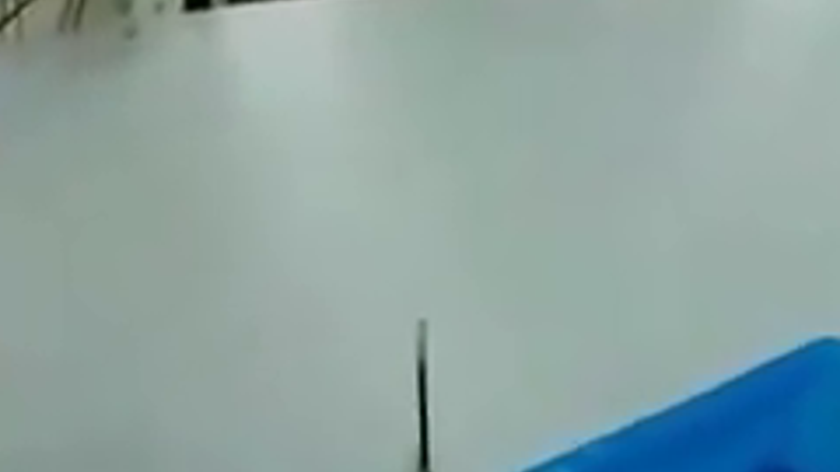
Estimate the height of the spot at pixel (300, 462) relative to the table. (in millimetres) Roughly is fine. About 0 mm.
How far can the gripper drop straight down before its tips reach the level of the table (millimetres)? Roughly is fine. About 72 mm.
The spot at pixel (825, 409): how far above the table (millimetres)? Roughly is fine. About 38 mm.
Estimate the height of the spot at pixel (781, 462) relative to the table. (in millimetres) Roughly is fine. About 17 mm.
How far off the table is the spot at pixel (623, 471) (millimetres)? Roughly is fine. About 44 mm.
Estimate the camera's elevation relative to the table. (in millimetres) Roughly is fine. About 186 mm.
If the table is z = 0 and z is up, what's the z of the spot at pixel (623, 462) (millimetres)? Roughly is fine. About 47 mm.
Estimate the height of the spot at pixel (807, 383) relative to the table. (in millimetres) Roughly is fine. About 46 mm.
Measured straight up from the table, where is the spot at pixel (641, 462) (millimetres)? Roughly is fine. About 44 mm.
